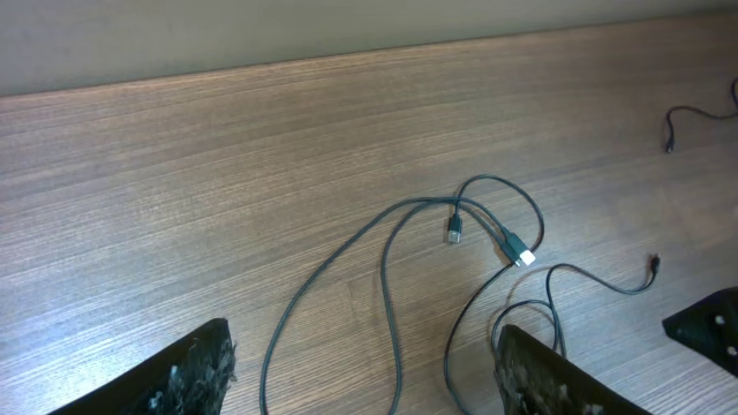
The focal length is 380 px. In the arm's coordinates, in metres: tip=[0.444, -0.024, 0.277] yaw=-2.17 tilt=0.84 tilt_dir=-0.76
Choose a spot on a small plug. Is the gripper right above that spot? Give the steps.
Small plug: at (454, 223)
Going straight down, the gripper lands at: (314, 349)
Gap right in the picture ≈ 0.153 m
Gap up in the picture ≈ 0.139 m
Picture right, in the arm's axes = (cos(yaw), sin(yaw)) = (cos(-2.17), sin(-2.17)) = (-0.564, -0.826)
Picture up, in the arm's axes = (-sin(yaw), cos(yaw)) = (0.826, -0.564)
Move = gap right * picture right + gap up * picture up = 0.153 * (-0.564, -0.826) + 0.139 * (0.826, -0.564) = (0.029, -0.205) m
New position = tip + move = (0.444, -0.024) + (0.029, -0.205) = (0.473, -0.229) m
Length of the move = sqrt(0.029^2 + (-0.205)^2) = 0.207 m
Lined up (within 0.02 m)? 0.207 >= 0.02, so no
